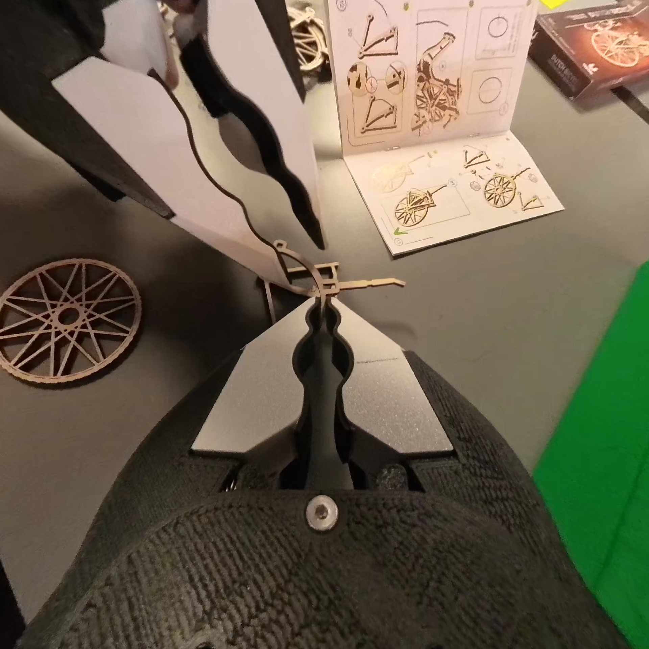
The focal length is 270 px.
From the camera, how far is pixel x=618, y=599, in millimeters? 86
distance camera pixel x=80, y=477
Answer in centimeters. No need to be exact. 12
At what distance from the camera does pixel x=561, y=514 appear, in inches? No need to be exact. 5
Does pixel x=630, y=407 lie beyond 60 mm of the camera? Yes.
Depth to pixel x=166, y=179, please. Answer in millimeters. 93
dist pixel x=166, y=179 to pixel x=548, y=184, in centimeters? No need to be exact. 29
